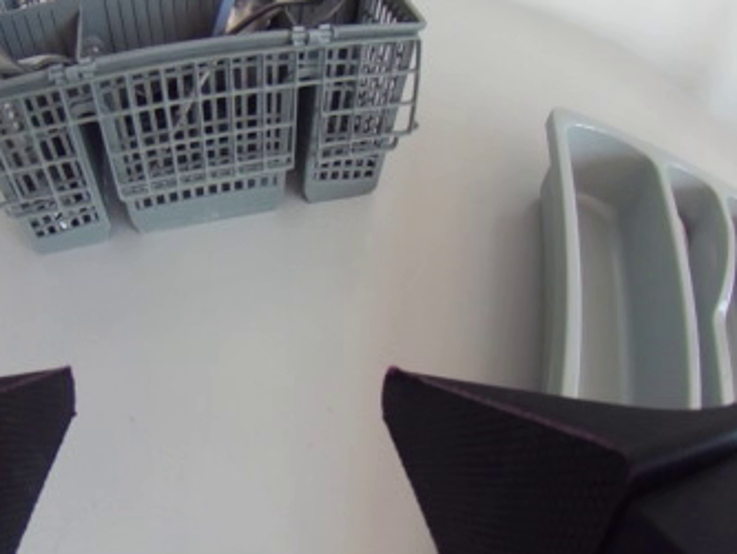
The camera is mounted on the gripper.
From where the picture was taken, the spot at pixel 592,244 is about 322 millimeters away.
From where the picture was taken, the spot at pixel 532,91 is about 417 millimeters away.
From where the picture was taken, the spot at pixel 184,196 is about 250 millimeters away.
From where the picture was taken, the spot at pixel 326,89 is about 225 millimeters away.
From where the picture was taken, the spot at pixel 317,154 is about 257 millimeters away.
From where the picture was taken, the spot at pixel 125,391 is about 213 millimeters away.
